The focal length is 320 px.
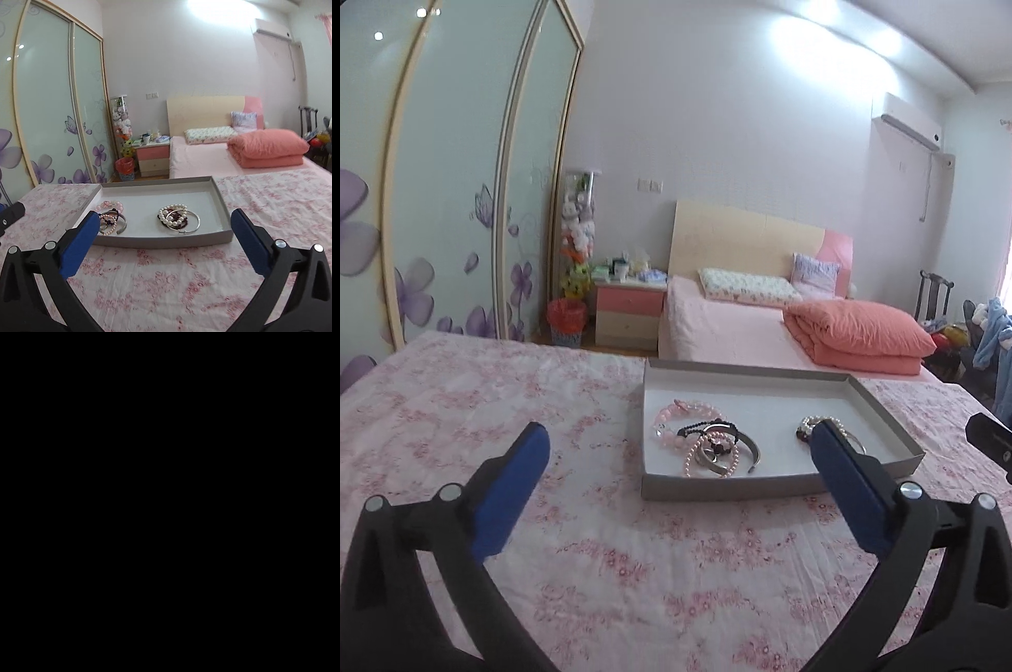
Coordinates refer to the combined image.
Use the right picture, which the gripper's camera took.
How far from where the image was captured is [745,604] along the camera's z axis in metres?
0.16

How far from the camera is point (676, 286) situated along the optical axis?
206.6cm

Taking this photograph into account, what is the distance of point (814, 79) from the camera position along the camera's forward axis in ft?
5.77

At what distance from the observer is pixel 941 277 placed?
197.3 centimetres

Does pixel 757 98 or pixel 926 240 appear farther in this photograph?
pixel 926 240

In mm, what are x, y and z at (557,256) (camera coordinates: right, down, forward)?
(-871, -589, 2167)

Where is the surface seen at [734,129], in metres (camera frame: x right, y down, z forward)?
(0.419, -1.514, 1.939)

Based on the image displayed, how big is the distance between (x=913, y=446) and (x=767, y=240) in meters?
2.12

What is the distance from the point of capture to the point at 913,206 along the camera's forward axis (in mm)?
2189

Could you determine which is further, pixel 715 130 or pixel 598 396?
pixel 715 130

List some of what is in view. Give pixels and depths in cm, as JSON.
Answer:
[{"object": "floral bedspread", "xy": [476, 414], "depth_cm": 30.0}]

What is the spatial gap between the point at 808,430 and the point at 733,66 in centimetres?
257.4

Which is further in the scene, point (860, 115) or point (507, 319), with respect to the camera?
point (860, 115)

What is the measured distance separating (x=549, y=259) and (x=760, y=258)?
1545 millimetres

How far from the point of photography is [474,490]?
63mm

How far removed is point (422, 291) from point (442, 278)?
133 mm

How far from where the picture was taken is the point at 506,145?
113.6 centimetres

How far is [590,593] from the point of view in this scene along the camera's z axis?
0.15 metres
